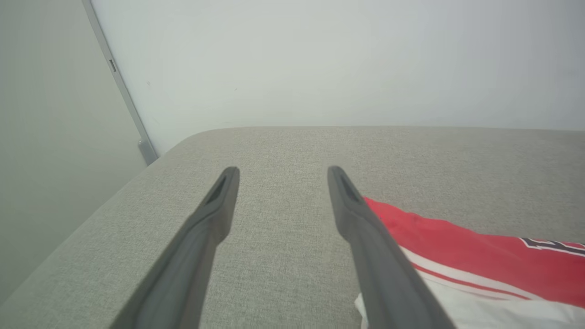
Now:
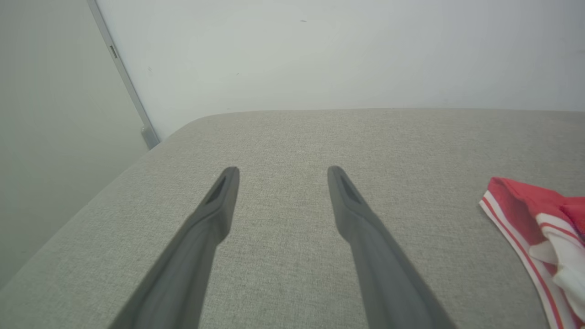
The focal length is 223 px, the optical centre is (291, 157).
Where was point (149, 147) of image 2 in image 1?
[147, 162]
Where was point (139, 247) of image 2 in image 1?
[138, 271]
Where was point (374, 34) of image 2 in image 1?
[369, 53]
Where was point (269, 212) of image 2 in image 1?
[268, 235]
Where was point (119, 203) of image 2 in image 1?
[117, 223]
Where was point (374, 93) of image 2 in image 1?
[370, 110]
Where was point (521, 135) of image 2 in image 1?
[512, 157]
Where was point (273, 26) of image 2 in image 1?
[272, 44]
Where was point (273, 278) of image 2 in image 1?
[273, 305]
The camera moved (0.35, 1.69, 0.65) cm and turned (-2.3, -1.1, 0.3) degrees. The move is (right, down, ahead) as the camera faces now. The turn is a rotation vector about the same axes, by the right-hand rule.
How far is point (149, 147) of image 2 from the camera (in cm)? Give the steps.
Same point in image 1: (147, 162)
Lens distortion: small
With the camera's turn undone = (147, 162) rotated by (2.3, 1.1, -0.3) degrees = (153, 154)
Disparity in y = 154 - 147 = 7 px, too small to triangulate
Depth by eye ≈ 87.0 cm
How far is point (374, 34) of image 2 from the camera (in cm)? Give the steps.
Same point in image 1: (369, 53)
Lens distortion: small
With the camera's turn undone = (369, 53) rotated by (2.3, 1.1, -0.3) degrees = (375, 41)
Disparity in y = 41 - 34 = 7 px, too small to triangulate
Depth by eye ≈ 54.9 cm
